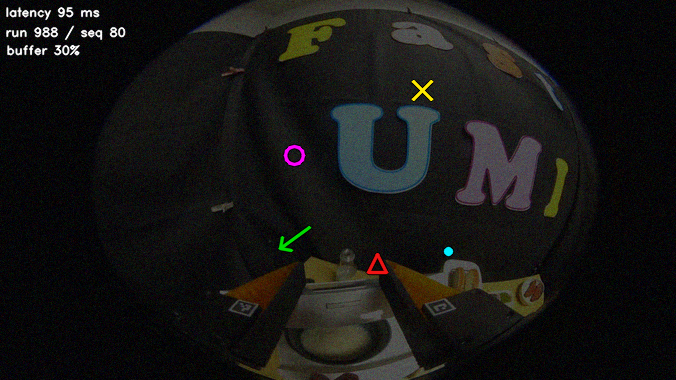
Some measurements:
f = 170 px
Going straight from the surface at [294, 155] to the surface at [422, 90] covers 481 millimeters.
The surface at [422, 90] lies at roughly 364 millimeters from the camera.
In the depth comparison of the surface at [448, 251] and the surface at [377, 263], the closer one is the surface at [448, 251].
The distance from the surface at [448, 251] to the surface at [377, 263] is 269 millimeters.
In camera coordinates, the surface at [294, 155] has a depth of 552 millimeters.
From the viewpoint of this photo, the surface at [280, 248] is 733 millimeters away.
